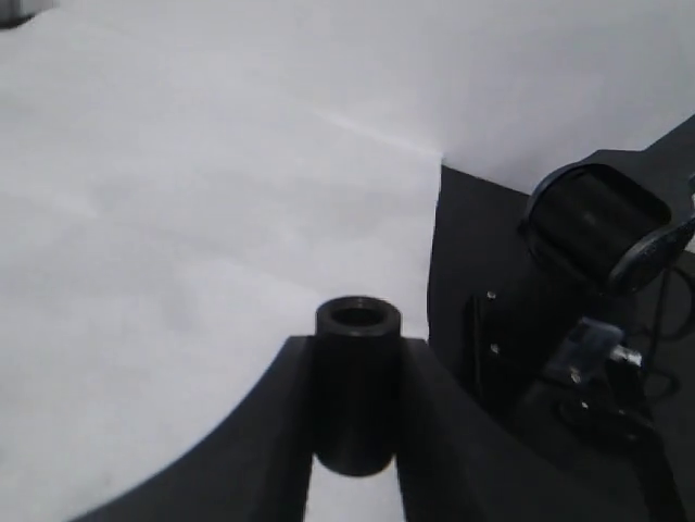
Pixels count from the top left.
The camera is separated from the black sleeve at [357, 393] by 10.6 centimeters.
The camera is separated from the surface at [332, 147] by 70.7 centimeters.
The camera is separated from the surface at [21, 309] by 38.6 centimeters.
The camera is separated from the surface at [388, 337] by 10.5 centimeters.
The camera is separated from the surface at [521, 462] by 7.2 centimeters.
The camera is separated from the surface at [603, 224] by 34.7 centimeters.
